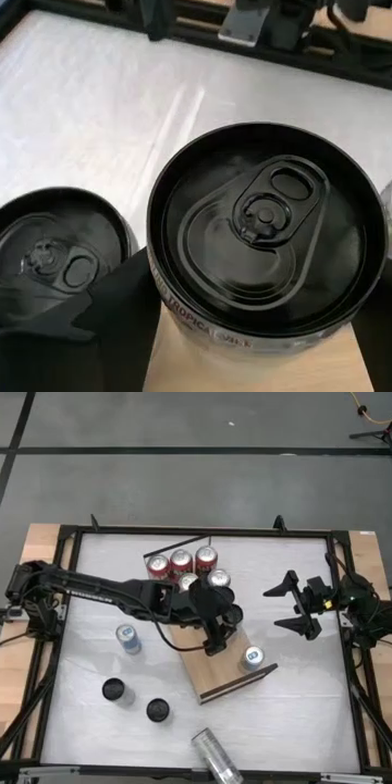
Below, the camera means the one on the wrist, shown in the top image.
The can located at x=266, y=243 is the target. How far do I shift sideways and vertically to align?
right by 2 mm and up by 18 mm
